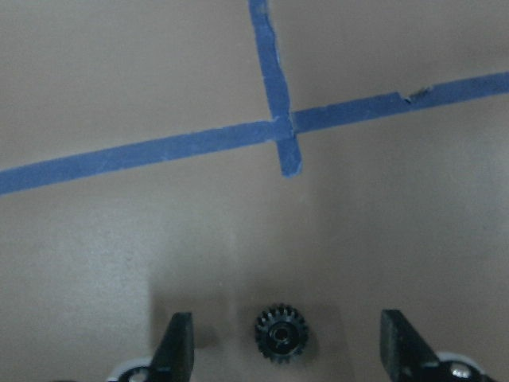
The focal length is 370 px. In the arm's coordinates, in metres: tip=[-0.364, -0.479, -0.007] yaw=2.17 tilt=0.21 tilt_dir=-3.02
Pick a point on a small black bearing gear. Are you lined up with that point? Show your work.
Small black bearing gear: at (281, 329)
Where the gripper would land: (285, 324)
Error right in the image ≈ -0.002 m
Error up in the image ≈ -0.001 m
Image right, in the arm's axes = (cos(yaw), sin(yaw)) = (cos(2.17), sin(2.17)) = (-0.564, 0.826)
Image up, in the arm's axes = (-sin(yaw), cos(yaw)) = (-0.826, -0.564)
Move = error right × image right + error up × image up = -0.002 × (-0.564, 0.826) + (-0.001) × (-0.826, -0.564) = (0.002, -0.001) m
Goal = tip + move = (-0.364, -0.479) + (0.002, -0.001) = (-0.362, -0.480) m
Length of the move = √(0.002² + (-0.001)²) = 0.002 m
Lined up (within 0.02 m)? 0.002 < 0.02, so yes
